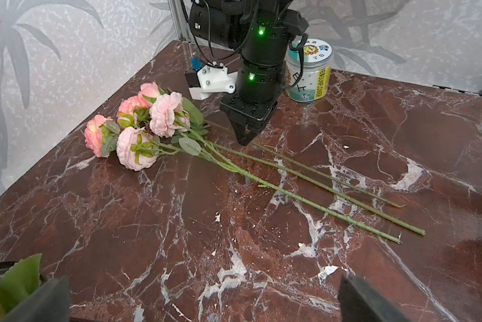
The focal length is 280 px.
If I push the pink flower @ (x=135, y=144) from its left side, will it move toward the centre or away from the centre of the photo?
Toward the centre.
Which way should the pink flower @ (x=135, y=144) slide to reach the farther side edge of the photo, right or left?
Right.
